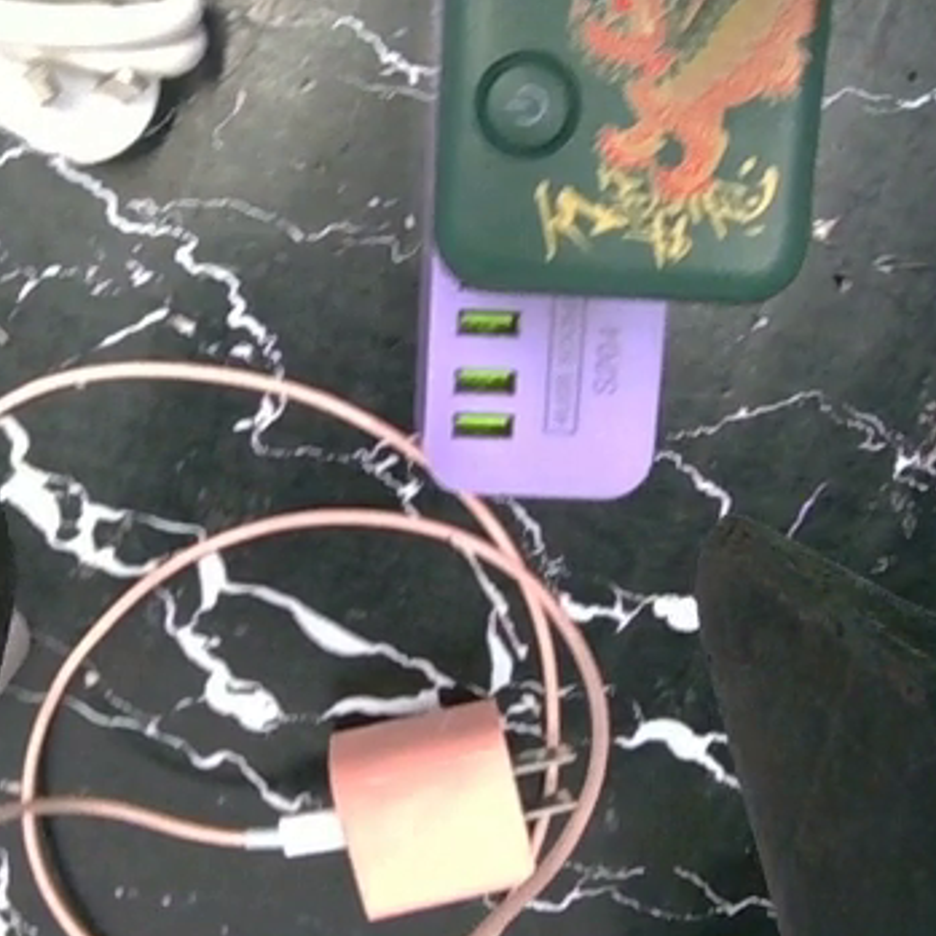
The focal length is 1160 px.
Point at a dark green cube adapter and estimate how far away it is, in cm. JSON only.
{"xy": [631, 71], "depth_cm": 16.8}
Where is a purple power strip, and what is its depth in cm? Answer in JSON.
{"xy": [537, 398], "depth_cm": 24.1}
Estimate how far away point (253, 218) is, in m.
0.263
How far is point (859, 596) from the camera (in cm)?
11.2
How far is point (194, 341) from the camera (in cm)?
26.9
